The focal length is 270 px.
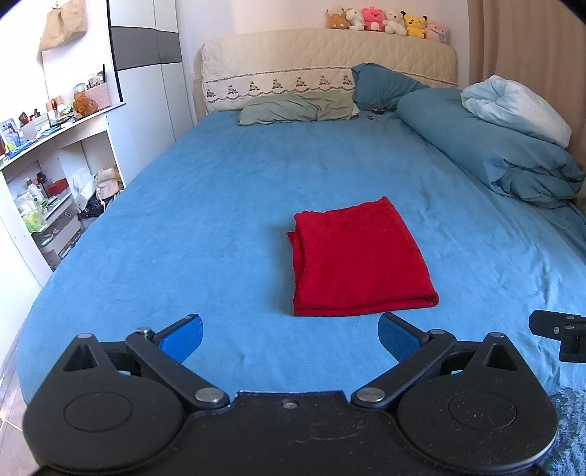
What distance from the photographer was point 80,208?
5.177ft

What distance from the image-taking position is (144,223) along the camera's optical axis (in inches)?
25.03

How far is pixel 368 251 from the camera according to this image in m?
0.480

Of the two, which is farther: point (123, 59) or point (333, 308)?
point (123, 59)

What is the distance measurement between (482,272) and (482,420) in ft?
1.630

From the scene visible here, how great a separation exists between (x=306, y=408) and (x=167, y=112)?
2088 millimetres

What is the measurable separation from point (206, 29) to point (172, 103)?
71.1 centimetres

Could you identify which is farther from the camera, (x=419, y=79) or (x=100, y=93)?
(x=419, y=79)

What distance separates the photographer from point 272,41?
1.403m

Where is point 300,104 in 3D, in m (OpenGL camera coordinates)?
(0.061, 0.816, -1.302)

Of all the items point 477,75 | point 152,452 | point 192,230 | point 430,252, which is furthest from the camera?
point 477,75

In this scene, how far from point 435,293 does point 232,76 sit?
6.089 ft

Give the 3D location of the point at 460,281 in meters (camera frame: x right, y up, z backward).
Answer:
(0.303, -0.044, -0.411)

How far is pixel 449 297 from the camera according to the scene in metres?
0.389

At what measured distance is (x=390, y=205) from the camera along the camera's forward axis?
565 mm

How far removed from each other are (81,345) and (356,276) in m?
0.409

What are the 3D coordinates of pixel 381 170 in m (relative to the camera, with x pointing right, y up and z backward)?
(0.283, 0.263, -0.773)

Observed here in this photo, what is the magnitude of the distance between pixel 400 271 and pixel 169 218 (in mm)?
548

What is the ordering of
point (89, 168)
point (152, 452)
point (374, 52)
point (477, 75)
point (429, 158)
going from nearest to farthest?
point (152, 452)
point (429, 158)
point (477, 75)
point (374, 52)
point (89, 168)

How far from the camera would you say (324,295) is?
411mm

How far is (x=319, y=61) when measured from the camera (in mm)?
1434

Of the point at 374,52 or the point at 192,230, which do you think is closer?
the point at 192,230

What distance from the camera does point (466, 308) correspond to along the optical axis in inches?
14.46
